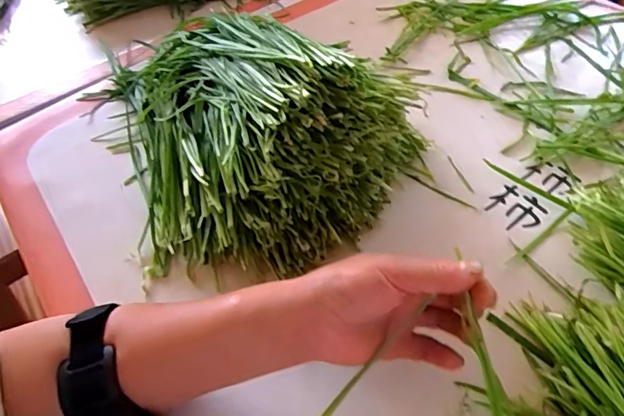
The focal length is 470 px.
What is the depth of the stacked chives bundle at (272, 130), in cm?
44.3
